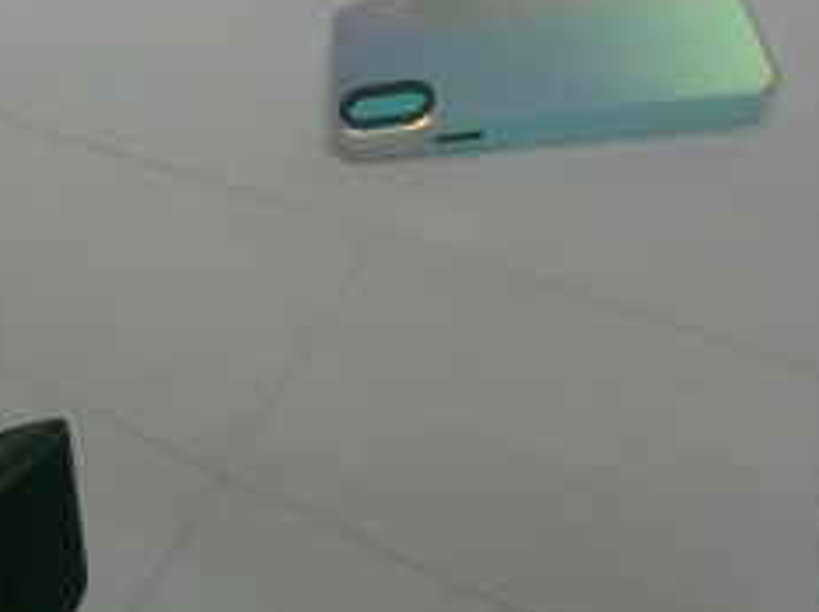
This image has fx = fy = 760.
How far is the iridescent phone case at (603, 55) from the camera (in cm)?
26.2
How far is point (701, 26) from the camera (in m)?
0.272
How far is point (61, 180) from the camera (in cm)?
27.5
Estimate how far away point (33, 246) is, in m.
0.259
